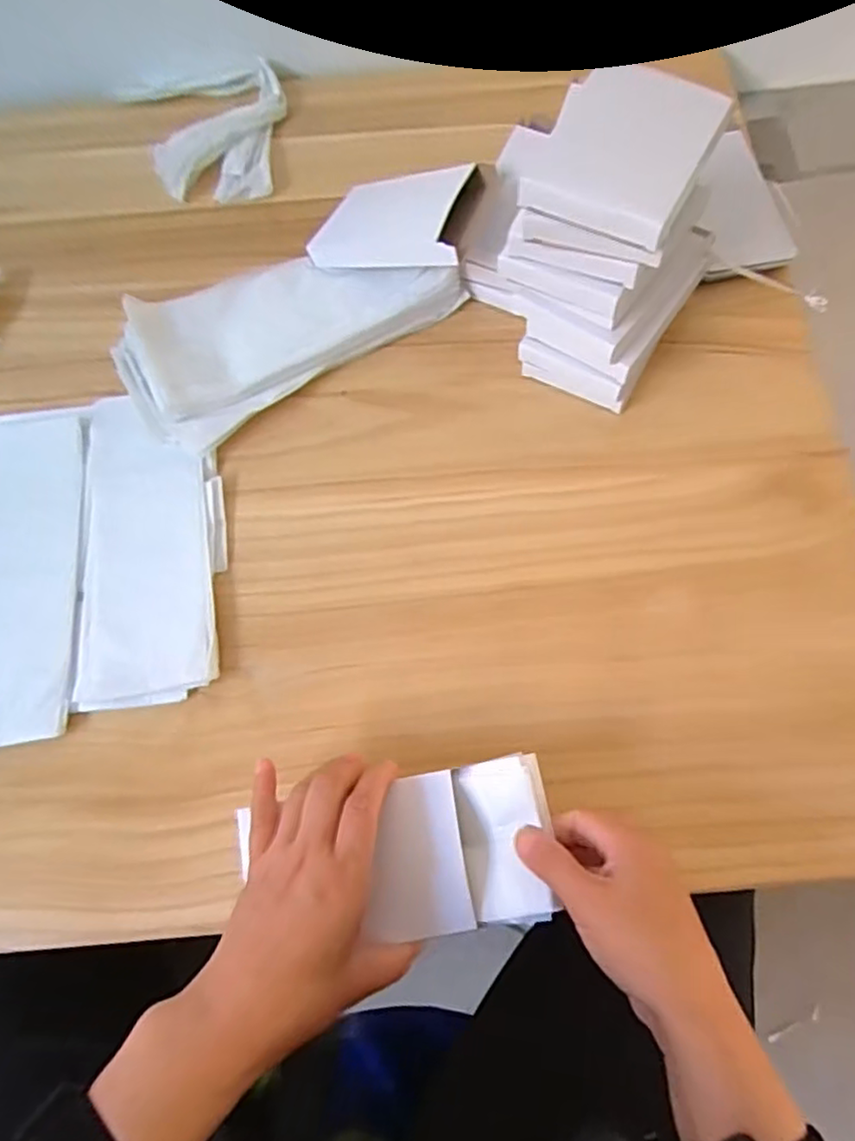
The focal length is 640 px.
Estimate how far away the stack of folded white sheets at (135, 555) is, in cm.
46.5
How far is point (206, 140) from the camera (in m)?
0.596
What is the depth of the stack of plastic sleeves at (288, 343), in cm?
51.3
